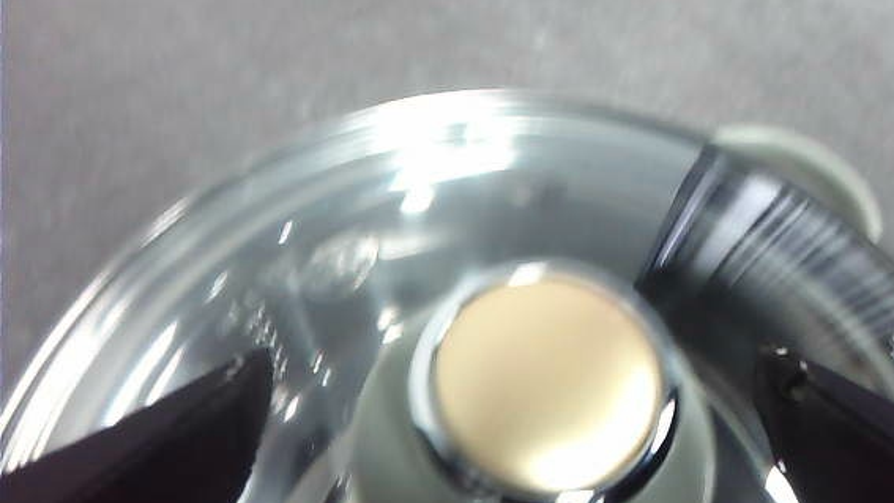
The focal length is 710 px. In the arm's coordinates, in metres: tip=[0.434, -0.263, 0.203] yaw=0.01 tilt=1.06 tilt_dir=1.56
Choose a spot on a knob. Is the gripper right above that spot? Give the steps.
Knob: pixel (544, 396)
Spot straight below the gripper: (515, 367)
Gap right in the image ≈ 0.005 m
Gap up in the image ≈ -0.006 m
Image right, in the arm's axes = (cos(yaw), sin(yaw)) = (cos(0.01), sin(0.01)) = (1.000, 0.010)
Image up, in the arm's axes = (-sin(yaw), cos(yaw)) = (-0.010, 1.000)
Move = gap right × image right + gap up × image up = 0.005 × (1.000, 0.010) + (-0.006) × (-0.010, 1.000) = (0.005, -0.006) m
Target = tip + move = (0.434, -0.263) + (0.005, -0.006) = (0.439, -0.269) m
Length of the move = √(0.005² + (-0.006)²) = 0.008 m
Lined up (within 0.02 m)? 0.008 < 0.02, so yes
